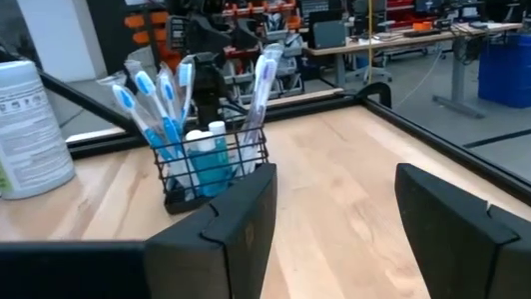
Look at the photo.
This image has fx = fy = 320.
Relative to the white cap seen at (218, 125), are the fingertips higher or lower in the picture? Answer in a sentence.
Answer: In the picture, the fingertips appear lower than the white cap seen at (218, 125).
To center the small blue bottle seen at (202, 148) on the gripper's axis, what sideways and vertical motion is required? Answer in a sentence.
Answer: Move the gripper 14.9 centimetres left and 13.1 centimetres down.
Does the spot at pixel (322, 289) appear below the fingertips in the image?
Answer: Yes.
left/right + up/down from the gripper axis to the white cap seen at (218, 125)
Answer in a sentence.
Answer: Aligning the claw with the white cap seen at (218, 125) in gripper coordinates takes 13.5 centimetres left and 11.2 centimetres down.
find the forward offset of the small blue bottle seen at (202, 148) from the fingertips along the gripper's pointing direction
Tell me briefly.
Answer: Still 29.4 centimetres.
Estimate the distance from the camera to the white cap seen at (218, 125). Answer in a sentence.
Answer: I'd estimate 45.9 centimetres.
